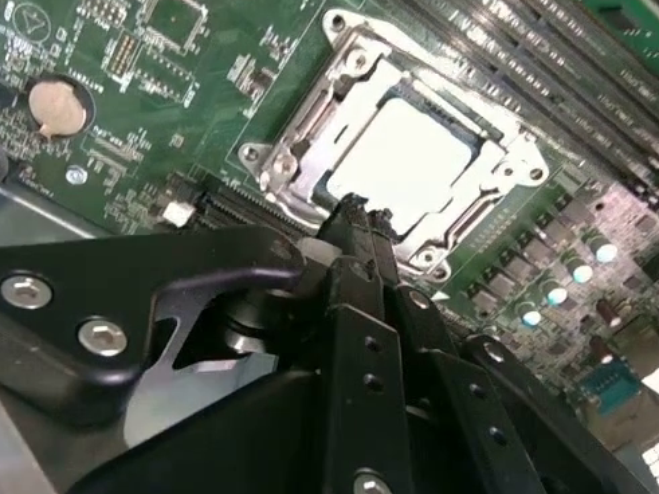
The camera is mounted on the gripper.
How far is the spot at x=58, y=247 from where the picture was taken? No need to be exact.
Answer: roughly 79 mm
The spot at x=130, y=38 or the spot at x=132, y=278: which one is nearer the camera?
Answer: the spot at x=132, y=278
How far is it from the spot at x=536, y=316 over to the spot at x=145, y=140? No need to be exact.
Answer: roughly 176 mm
